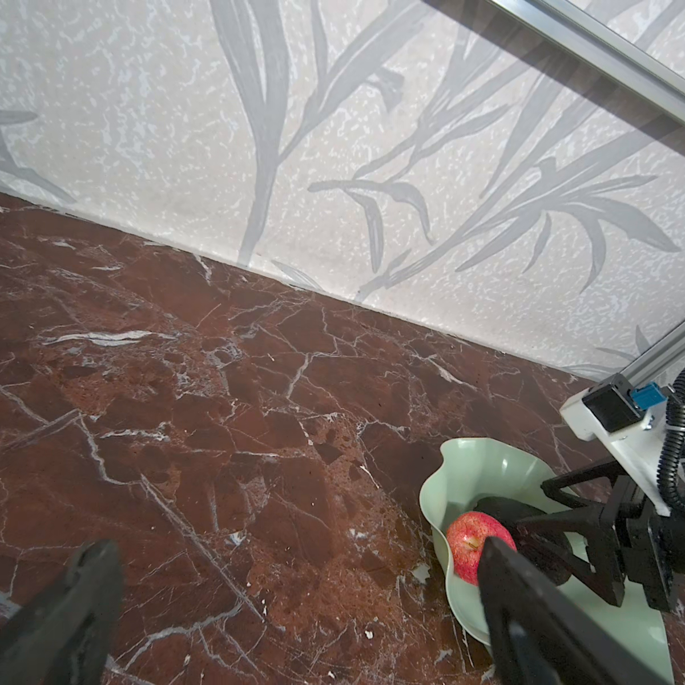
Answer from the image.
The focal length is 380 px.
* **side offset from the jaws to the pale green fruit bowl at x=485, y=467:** 8 inches right.
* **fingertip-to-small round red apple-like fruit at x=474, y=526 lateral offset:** 6 inches right.
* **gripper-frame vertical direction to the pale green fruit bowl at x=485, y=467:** Down.
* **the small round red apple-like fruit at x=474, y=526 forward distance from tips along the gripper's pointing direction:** 7 inches.
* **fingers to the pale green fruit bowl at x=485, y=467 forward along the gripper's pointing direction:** 9 inches.
